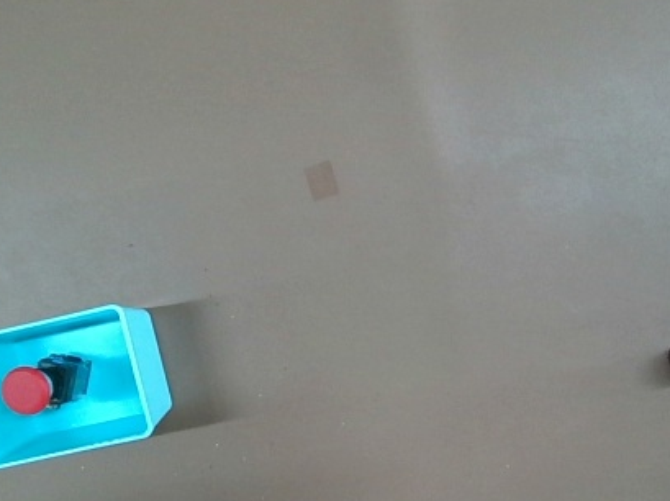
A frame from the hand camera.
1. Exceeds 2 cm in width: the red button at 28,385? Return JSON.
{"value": true}
